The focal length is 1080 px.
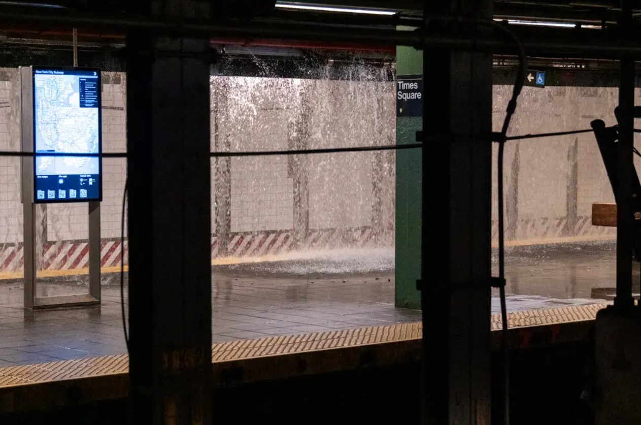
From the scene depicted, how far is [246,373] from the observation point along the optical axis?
22.4ft

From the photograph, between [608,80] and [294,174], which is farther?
[608,80]

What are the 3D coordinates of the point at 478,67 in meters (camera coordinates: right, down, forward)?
(0.71, -0.65, 4.82)

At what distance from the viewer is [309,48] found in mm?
15484

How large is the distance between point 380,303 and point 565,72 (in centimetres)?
1007

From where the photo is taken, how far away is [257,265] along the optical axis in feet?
49.5

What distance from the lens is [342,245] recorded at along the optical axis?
58.2 feet

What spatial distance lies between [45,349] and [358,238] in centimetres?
1045

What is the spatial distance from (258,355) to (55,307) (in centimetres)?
396

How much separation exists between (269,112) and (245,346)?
385 inches

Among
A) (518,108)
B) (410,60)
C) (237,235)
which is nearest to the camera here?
(410,60)

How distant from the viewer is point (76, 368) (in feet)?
21.5

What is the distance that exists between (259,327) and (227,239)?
716cm

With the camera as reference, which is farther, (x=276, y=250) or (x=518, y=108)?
(x=518, y=108)

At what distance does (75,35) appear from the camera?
10.7 meters

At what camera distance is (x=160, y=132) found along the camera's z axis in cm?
425

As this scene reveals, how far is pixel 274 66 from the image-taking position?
16266mm

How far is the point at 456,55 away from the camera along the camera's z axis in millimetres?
4770

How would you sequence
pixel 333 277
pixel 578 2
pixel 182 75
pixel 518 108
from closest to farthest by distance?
pixel 182 75
pixel 578 2
pixel 333 277
pixel 518 108

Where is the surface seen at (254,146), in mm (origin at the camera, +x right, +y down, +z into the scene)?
(-1025, -1018, 16609)

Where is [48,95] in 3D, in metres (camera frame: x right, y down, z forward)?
(-2.50, -1.07, 9.91)

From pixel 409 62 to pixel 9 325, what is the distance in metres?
4.33

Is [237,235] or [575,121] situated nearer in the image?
[237,235]
